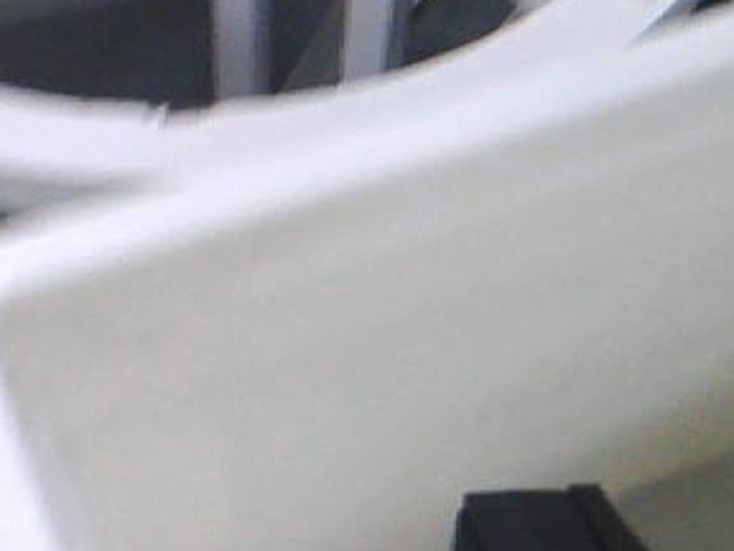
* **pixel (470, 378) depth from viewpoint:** 0.33 metres
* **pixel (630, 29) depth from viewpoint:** 0.56 metres
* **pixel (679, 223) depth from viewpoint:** 0.32 metres
